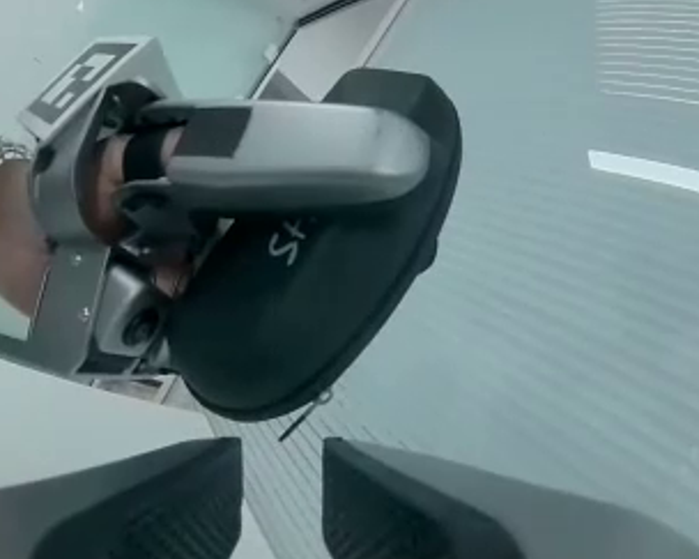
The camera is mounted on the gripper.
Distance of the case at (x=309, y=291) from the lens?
0.104 m
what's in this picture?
A dark rounded case with light lettering is held up by another gripper device with a black-and-white marker on it, above a pair of dark gripper jaws and a pale surface.
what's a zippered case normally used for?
storing and protecting small items
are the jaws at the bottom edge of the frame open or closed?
They're open, with a gap between the two tips.
